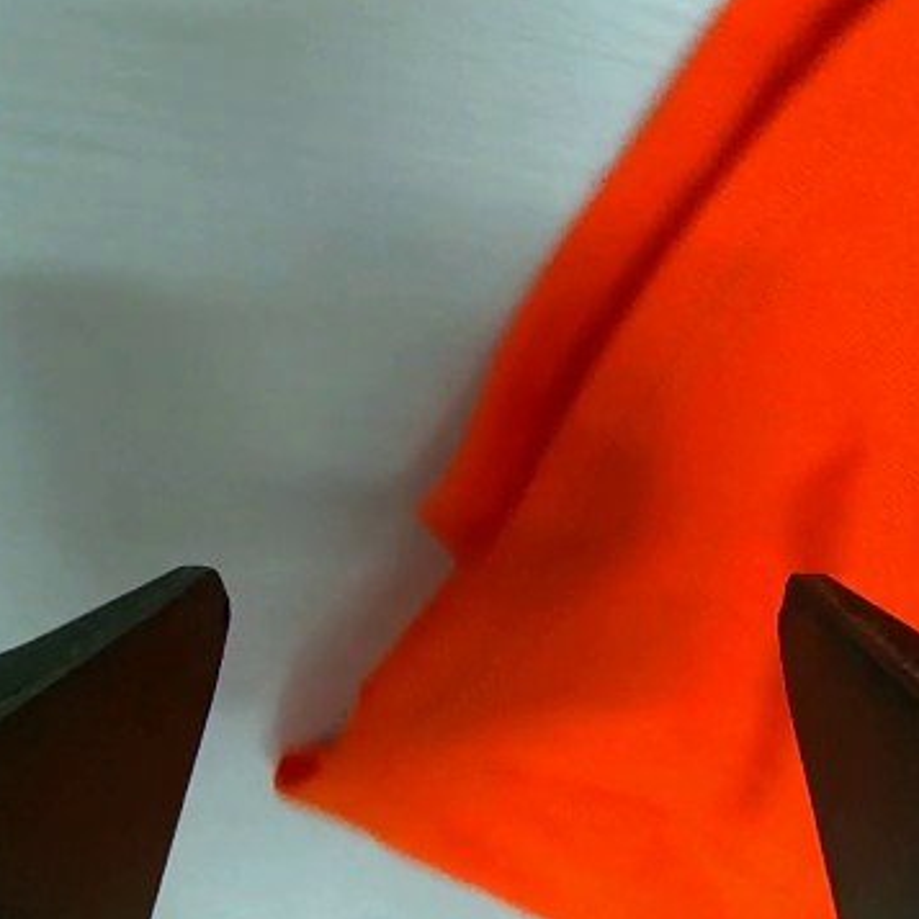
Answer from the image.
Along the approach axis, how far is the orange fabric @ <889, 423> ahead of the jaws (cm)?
Along the tool axis, the orange fabric @ <889, 423> sits beyond the tool tip by 5.6 centimetres.

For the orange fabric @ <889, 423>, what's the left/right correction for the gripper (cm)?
The lateral offset of the orange fabric @ <889, 423> from the gripper fingertips is 7.6 centimetres right.

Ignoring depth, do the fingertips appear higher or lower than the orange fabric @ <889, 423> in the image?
The fingertips are lower in the image.

